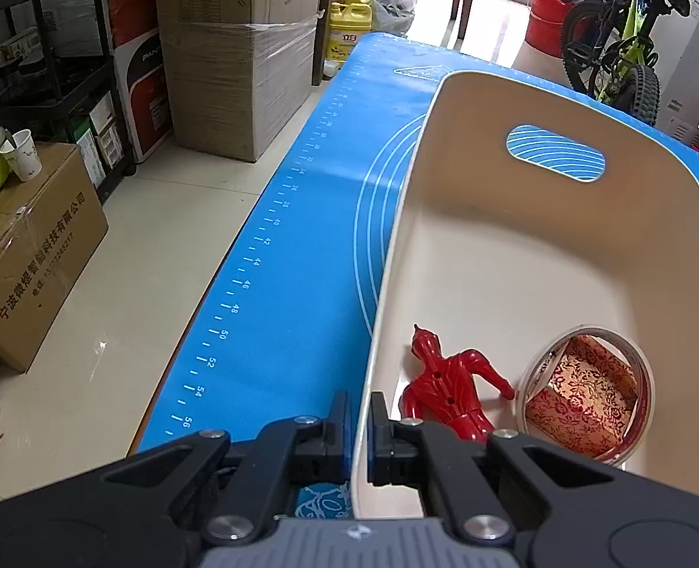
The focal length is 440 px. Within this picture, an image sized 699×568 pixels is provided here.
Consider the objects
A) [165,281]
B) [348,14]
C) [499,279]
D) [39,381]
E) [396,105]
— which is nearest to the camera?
[499,279]

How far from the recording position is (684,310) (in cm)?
22.4

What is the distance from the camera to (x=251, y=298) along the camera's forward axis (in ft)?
0.898

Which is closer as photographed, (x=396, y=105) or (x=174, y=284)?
(x=396, y=105)

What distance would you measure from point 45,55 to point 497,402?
2.888 feet

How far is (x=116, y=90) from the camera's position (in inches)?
31.74

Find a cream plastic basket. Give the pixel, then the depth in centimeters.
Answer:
(552, 243), 32.5 centimeters

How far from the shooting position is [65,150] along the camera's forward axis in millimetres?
678

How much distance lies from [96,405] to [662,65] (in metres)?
1.896

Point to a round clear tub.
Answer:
(587, 394)

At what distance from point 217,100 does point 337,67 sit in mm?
559

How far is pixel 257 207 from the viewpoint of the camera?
32.3 centimetres

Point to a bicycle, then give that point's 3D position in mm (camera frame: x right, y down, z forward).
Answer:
(622, 44), at (666, -600, 796)

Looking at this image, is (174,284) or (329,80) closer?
(174,284)

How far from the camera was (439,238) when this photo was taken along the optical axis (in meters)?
0.317

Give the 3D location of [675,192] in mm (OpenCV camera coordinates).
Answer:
(235, -68, 244)

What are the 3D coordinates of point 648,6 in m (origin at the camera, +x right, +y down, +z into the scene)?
(0.656, -0.630, 0.645)

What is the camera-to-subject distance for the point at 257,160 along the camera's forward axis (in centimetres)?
104.2

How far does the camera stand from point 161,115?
994 mm

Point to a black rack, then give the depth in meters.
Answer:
(51, 62), 0.597 meters

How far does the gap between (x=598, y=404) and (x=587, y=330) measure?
44 millimetres
